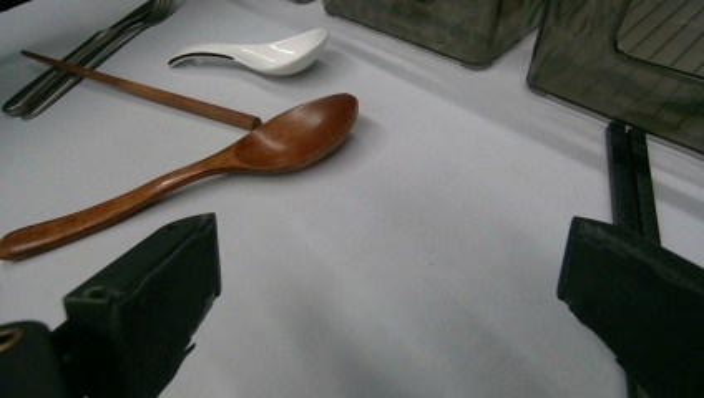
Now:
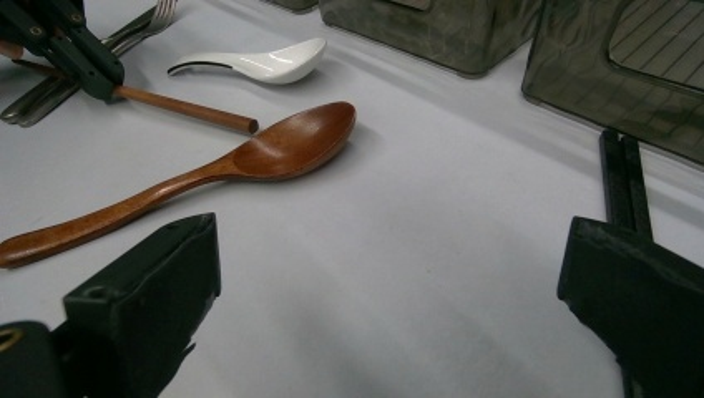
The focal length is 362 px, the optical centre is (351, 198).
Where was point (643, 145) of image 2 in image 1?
[650, 137]
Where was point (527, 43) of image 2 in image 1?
[532, 33]
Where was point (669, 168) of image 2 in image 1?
[677, 160]
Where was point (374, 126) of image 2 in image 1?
[376, 118]
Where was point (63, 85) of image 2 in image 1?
[65, 77]
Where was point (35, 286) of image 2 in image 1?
[39, 278]
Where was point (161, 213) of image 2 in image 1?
[164, 205]
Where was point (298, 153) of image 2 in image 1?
[300, 145]
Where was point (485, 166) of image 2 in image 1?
[489, 159]
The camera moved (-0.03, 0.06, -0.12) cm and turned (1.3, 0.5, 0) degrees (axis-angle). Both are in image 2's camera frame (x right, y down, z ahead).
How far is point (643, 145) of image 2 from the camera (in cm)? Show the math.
In image 1: (650, 137)
Lens distortion: small
Without the rotation = (650, 137) rotated by (-1.3, -0.5, 0) degrees = (644, 146)
Parallax in x = 644 − 643 = 1 px, too small to triangulate
Estimated depth ≈ 16.3 cm
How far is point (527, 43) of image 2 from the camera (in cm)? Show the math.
In image 1: (532, 33)
Lens distortion: small
Without the rotation = (532, 33) rotated by (-1.3, -0.5, 0) degrees = (526, 43)
Parallax in x = 526 − 527 = -1 px, too small to triangulate
Estimated depth ≈ 22.7 cm
